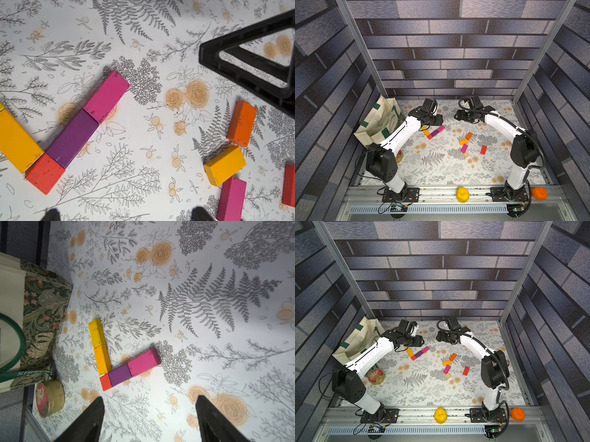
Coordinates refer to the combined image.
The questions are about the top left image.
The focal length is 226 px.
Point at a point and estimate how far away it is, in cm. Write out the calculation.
Position in the image: (45, 173)
Endpoints: (33, 164), (56, 182)
Size in pixels = √((56 − 33)² + (182 − 164)²) = 29 px
Physical size ≈ 3.1 cm
Distance = focal length × physical size ÷ size in pixels = 226 × 3.1 ÷ 29 = 24.2 cm
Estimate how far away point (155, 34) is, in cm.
32.4
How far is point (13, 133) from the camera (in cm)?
23.5
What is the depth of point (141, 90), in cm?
30.6
